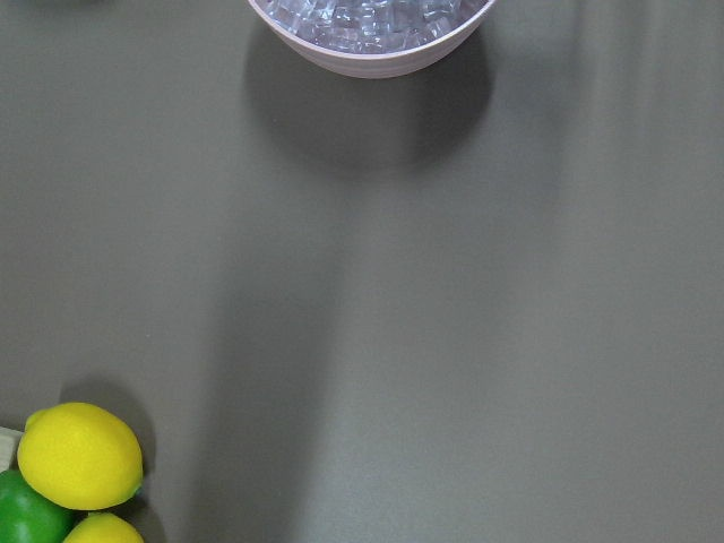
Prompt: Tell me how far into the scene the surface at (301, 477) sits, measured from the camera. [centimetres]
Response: roughly 39.6 cm

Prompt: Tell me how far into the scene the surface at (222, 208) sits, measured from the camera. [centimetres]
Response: roughly 42.3 cm

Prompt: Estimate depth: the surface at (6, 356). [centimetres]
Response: roughly 42.2 cm

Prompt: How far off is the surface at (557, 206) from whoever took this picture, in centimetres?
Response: roughly 40.5 cm

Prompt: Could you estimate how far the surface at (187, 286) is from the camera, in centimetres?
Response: roughly 41.8 cm

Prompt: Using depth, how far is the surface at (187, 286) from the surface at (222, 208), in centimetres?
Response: roughly 6.9 cm

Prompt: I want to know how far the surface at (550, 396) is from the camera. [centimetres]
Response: roughly 39.1 cm

